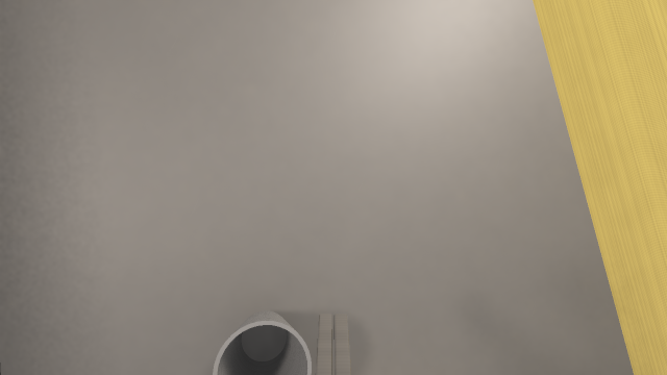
Q1. How far ahead of the fingertips is the cup, measured along the gripper's pointing direction? Use a full sentence.
A1. Measured along the approach axis, the fingertips are short of the cup by 154 mm.

Q2. Horizontal and vertical move so the jaws point at the cup? Use a full sentence.
A2. The gripper is lined up with the cup once it moves 65 mm left and 139 mm down.

Q3. Is the spot at pixel (181, 284) to the gripper's left or to its right? Use a full sentence.
A3. In the photo, the spot at pixel (181, 284) is found to the left of the gripper.

